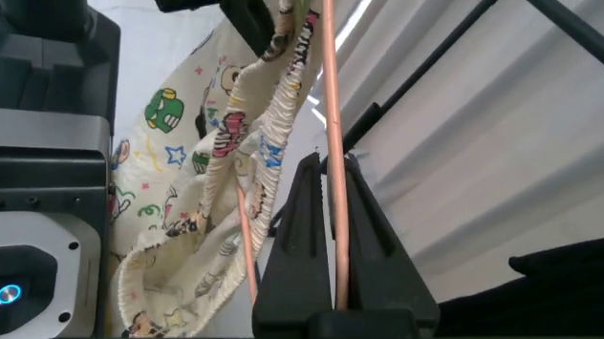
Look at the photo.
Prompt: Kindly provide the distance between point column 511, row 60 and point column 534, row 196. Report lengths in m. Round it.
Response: 0.48

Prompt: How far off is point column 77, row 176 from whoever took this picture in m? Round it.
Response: 0.33

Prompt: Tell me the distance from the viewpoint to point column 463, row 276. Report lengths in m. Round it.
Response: 1.26

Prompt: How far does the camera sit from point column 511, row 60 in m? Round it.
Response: 1.10

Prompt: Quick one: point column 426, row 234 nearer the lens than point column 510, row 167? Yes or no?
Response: No.

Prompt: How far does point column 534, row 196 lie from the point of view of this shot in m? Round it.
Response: 1.04

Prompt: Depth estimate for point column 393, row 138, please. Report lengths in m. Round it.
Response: 1.59

